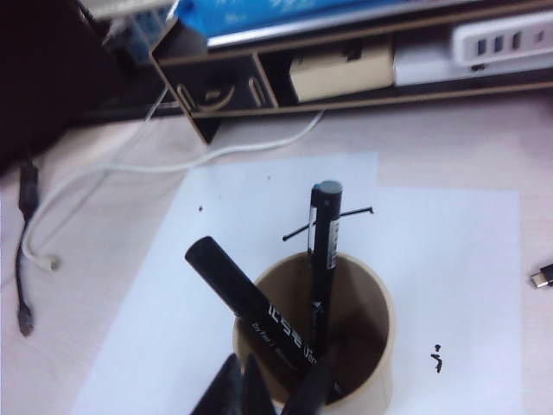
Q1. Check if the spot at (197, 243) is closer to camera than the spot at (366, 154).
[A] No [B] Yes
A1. [B]

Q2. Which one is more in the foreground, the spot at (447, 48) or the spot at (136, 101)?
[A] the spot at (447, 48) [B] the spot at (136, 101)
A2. [A]

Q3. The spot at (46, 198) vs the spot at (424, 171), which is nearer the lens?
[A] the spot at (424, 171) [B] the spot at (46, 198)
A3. [A]

